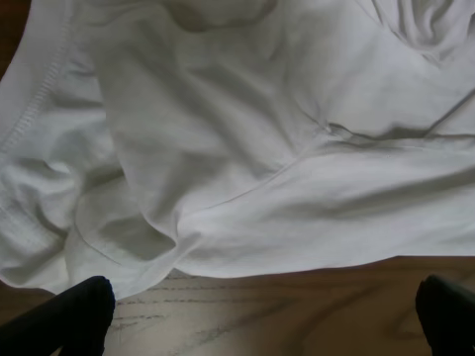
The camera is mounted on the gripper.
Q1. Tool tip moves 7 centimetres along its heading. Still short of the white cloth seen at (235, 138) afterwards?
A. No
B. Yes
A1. B

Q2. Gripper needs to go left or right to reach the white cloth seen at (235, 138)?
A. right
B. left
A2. B

